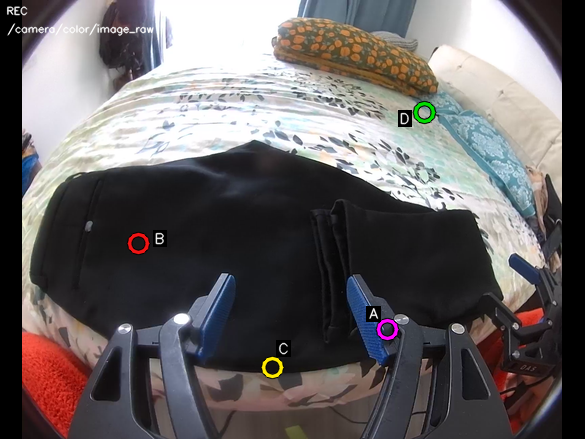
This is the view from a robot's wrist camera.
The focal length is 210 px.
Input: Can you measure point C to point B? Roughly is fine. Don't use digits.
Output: Sixteen centimetres
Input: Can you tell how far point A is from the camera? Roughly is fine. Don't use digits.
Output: Seven centimetres
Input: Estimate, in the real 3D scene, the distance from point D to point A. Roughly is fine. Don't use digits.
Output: One hundred twelve centimetres
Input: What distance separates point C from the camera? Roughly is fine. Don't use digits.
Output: Thirteen centimetres
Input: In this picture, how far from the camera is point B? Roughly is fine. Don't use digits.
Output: Sixteen centimetres
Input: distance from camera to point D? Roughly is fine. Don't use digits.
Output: Seventy-seven centimetres
